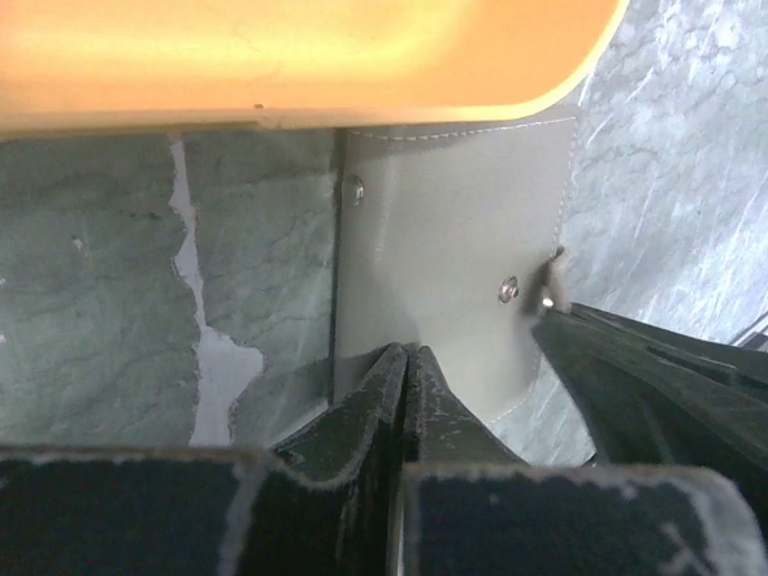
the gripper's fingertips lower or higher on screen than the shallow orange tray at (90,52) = lower
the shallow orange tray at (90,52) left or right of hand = left
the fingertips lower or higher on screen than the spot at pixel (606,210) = lower
